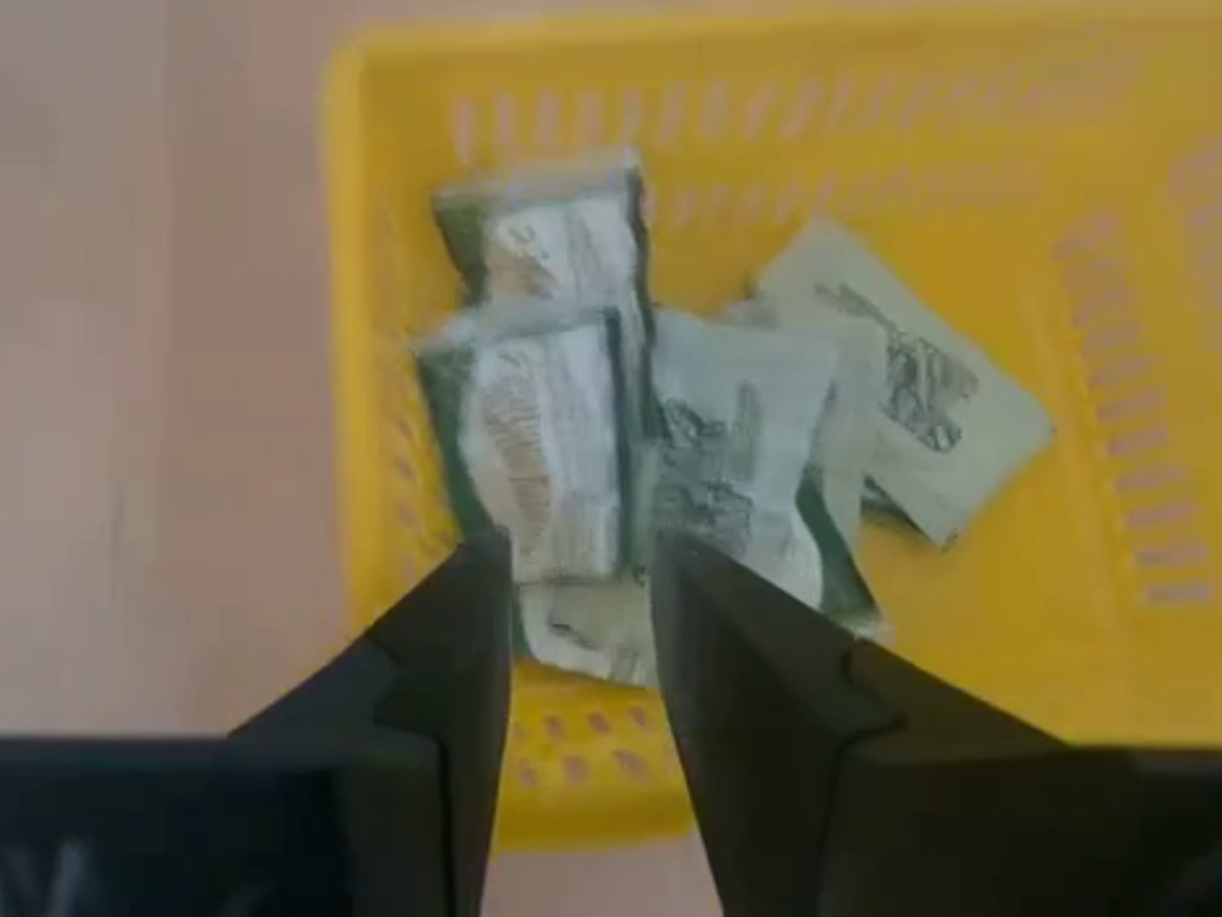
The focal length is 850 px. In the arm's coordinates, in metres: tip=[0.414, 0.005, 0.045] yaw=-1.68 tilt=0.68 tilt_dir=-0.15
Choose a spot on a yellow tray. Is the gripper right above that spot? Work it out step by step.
Yellow tray: pixel (1205, 369)
Where the gripper would land: (557, 614)
Gap right in the image ≈ 0.111 m
Gap up in the image ≈ 0.040 m
Image right, in the arm's axes = (cos(yaw), sin(yaw)) = (cos(-1.68), sin(-1.68)) = (-0.109, -0.994)
Image up, in the arm's axes = (-sin(yaw), cos(yaw)) = (0.994, -0.109)
Move = gap right × image right + gap up × image up = 0.111 × (-0.109, -0.994) + 0.040 × (0.994, -0.109) = (0.028, -0.115) m
Target = tip + move = (0.414, 0.005) + (0.028, -0.115) = (0.442, -0.110) m
Length of the move = √(0.028² + (-0.115)²) = 0.118 m
Lined up (within 0.02 m)? 0.118 ≥ 0.02, so no
